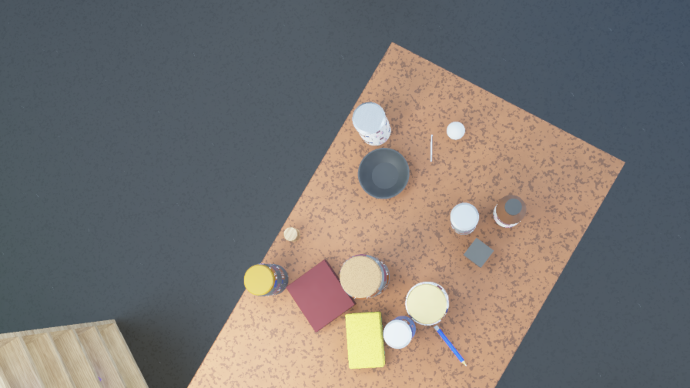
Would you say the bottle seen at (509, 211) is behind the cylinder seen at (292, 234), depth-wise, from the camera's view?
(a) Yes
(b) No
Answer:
(b)
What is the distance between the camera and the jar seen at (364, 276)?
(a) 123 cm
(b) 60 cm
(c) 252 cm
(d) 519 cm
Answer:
(a)
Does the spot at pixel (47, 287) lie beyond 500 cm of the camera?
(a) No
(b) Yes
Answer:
(a)
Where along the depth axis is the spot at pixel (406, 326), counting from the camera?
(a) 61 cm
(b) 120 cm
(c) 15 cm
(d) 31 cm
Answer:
(b)
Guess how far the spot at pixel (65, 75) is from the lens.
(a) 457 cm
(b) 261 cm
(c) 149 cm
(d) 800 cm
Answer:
(b)
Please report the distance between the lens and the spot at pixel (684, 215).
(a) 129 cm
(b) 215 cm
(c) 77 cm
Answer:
(b)
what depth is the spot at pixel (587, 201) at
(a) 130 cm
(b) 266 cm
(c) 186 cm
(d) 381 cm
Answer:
(a)
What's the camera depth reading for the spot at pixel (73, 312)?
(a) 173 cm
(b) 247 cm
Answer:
(b)
